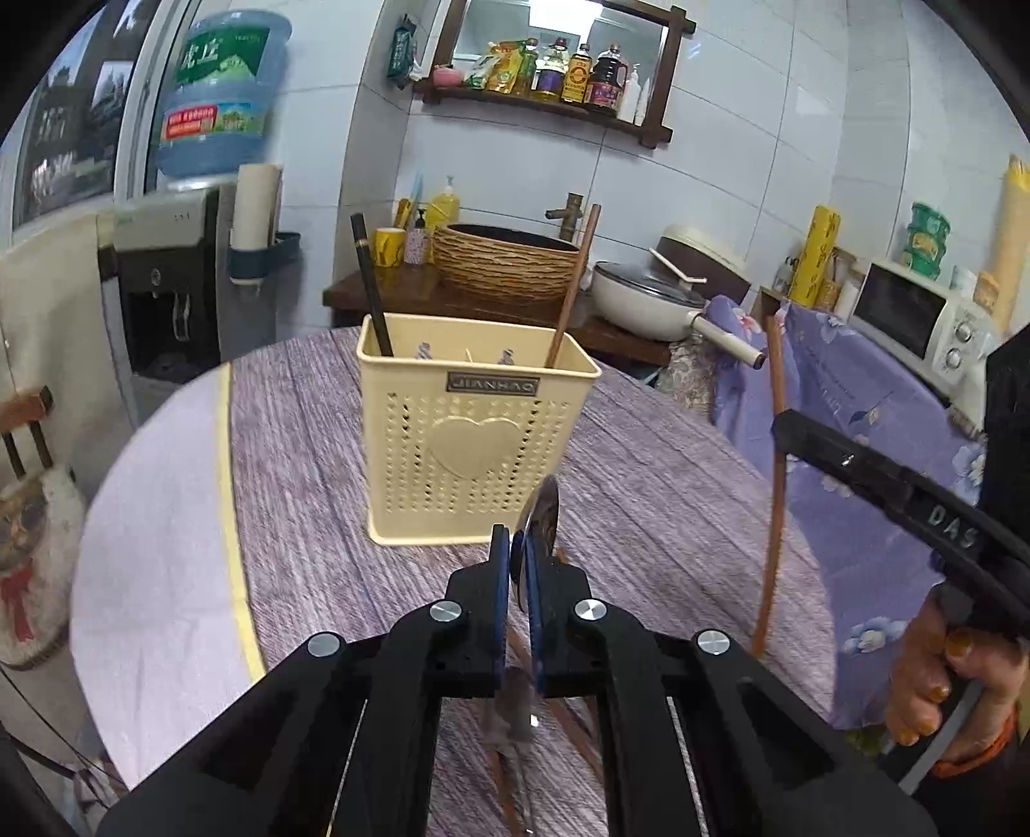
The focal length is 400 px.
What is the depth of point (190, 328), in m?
0.572
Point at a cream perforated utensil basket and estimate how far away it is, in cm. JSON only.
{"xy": [463, 434], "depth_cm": 23.2}
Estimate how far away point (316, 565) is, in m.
0.246
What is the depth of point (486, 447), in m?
0.243
